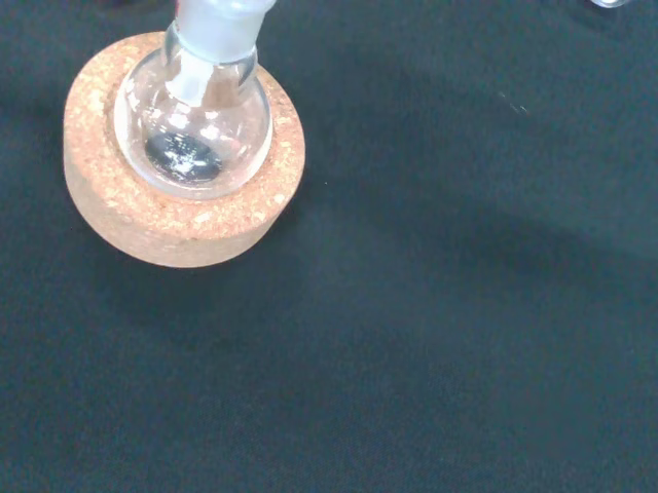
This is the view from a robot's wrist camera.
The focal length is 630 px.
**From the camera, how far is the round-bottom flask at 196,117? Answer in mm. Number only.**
190

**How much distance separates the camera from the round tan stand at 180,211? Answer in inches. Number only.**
7.7

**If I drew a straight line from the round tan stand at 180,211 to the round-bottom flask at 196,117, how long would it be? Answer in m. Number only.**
0.029

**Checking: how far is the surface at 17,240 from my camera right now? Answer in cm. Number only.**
20.3

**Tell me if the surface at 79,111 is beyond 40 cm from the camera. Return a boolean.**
False

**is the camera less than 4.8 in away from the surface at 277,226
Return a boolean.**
False

